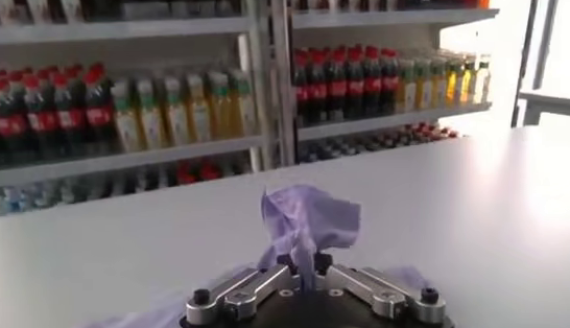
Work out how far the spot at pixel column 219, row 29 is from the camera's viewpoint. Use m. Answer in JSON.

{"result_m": 1.025}

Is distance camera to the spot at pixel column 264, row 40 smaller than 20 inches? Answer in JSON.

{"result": false}

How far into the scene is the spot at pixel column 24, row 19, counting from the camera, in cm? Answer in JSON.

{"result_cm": 88.8}

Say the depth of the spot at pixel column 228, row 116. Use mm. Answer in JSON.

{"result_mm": 1100}

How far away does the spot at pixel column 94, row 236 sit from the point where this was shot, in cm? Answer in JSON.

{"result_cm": 43.2}

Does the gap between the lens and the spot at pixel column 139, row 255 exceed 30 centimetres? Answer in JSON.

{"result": true}

